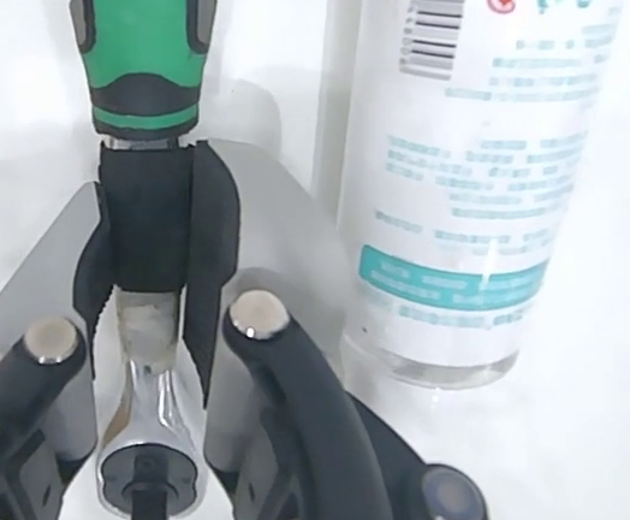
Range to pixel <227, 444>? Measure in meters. 0.090 meters
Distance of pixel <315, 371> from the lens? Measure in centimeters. 8.2 centimeters
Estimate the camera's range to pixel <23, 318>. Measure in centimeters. 8.5 centimeters
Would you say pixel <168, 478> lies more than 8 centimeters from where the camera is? Yes
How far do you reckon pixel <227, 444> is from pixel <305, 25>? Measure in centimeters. 8.0 centimeters
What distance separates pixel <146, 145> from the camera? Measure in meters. 0.100 meters
